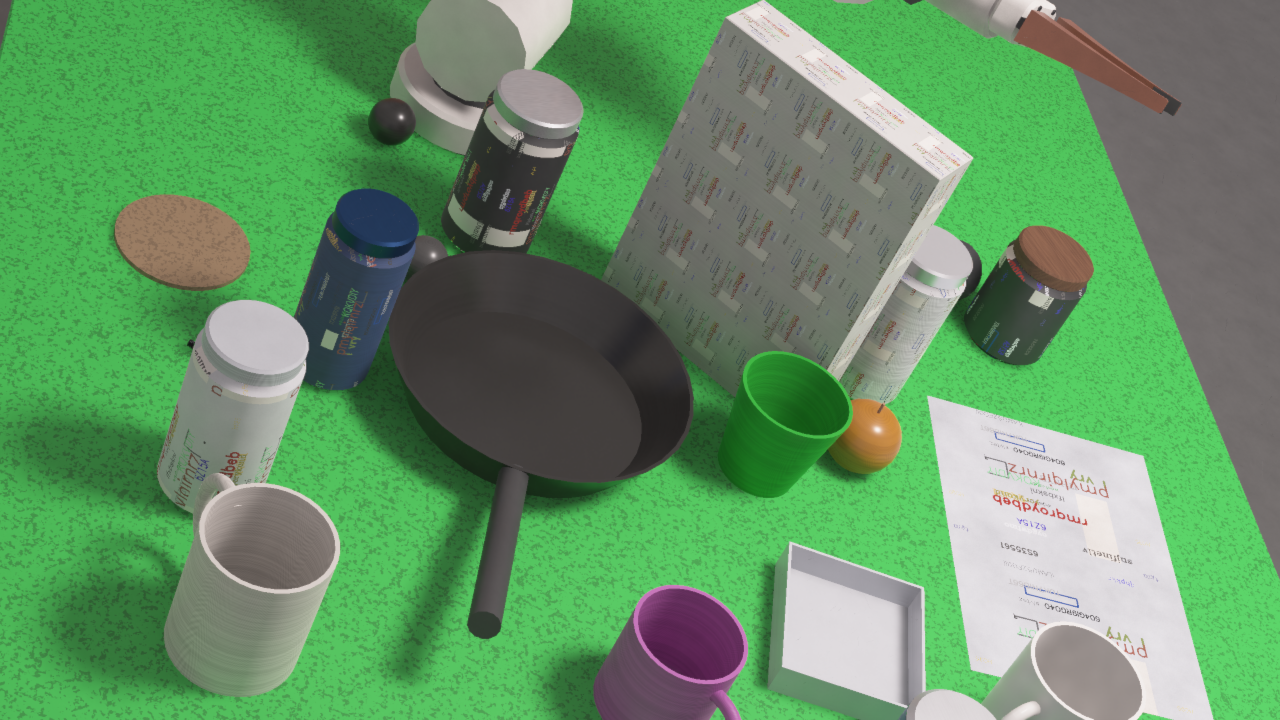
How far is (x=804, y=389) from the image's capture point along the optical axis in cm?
156.7

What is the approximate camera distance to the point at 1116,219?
2044 mm

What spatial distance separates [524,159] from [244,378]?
381mm

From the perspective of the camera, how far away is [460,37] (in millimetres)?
1663

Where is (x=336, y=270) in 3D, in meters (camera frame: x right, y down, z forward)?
(-0.209, -0.062, 1.390)

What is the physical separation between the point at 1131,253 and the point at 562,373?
71.3 cm

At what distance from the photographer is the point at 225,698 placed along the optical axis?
4.087ft

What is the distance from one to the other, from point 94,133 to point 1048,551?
2.712 ft

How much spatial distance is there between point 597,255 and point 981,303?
0.351m

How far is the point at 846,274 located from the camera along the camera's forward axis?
1517 millimetres

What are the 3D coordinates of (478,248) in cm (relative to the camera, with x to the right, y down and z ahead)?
(-12.9, -8.9, 161.9)

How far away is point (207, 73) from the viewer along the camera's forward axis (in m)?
1.679

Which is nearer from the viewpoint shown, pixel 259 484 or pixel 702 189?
pixel 259 484

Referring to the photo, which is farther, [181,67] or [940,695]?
[181,67]

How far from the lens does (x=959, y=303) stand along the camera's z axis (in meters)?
1.837

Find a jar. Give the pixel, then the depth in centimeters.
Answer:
(1028, 295), 174.2 centimeters

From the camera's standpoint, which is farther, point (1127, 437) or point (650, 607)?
point (1127, 437)

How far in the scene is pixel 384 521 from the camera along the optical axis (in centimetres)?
139.7
